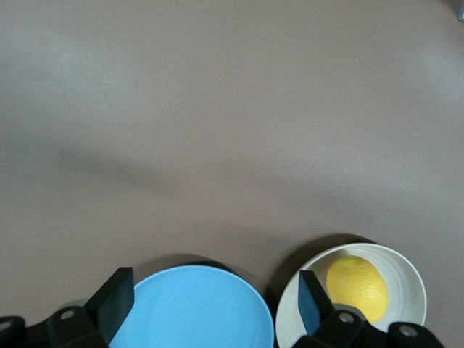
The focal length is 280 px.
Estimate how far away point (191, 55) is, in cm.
30.4
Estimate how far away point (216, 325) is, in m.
0.349
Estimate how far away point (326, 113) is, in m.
0.329
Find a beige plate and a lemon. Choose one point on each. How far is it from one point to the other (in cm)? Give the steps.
Beige plate: at (406, 279), depth ~ 35.4 cm
Lemon: at (355, 286), depth ~ 30.1 cm
Offset in the image plane ~ 8.8 cm
Depth offset = 35.4 - 30.1 = 5.3 cm
Distance = sqrt(offset in the image plane**2 + depth offset**2) = sqrt(8.8**2 + 5.3**2) = 10.3 cm
